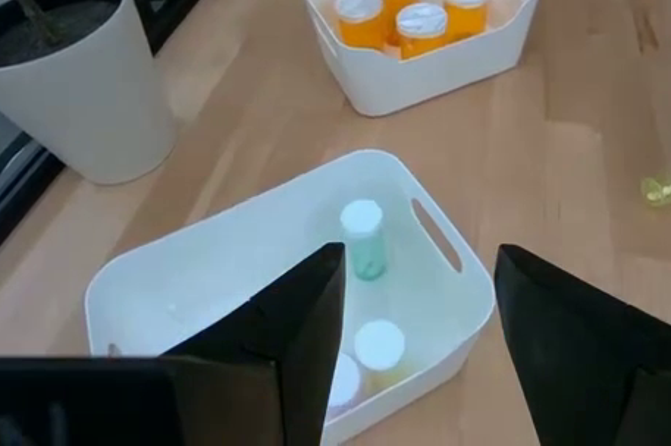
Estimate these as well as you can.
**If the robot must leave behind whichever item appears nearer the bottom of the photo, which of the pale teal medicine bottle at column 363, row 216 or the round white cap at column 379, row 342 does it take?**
the pale teal medicine bottle

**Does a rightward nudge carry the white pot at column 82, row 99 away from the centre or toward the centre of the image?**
toward the centre

